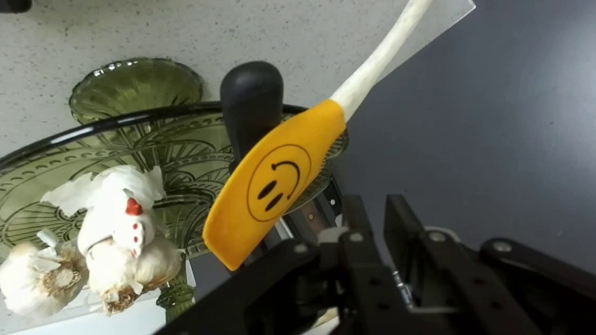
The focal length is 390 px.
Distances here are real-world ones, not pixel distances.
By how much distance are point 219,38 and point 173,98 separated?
6.9 centimetres

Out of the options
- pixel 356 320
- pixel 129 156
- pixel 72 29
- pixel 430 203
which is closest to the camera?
pixel 356 320

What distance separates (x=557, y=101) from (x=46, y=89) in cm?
45.5

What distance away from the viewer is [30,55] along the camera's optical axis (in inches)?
10.72

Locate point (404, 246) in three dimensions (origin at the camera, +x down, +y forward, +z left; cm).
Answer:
(2.8, 13.7, -3.8)

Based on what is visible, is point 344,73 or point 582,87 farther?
point 344,73

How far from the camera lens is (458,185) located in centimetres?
43.8

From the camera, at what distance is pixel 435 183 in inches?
17.94

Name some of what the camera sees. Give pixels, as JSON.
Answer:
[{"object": "green glass bowl", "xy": [48, 186]}, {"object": "serving spoon", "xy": [273, 180]}]

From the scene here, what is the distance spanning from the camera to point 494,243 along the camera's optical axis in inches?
4.71

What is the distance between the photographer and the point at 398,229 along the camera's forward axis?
5.64 inches

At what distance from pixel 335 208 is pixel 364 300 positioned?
1.445 ft

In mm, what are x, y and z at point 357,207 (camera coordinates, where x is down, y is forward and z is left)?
(16, 151, -24)

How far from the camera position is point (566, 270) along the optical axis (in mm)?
106

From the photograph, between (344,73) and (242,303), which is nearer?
(242,303)

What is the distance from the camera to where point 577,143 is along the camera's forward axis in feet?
1.190

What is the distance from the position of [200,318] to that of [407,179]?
16.61 inches

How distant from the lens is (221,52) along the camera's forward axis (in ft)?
1.122
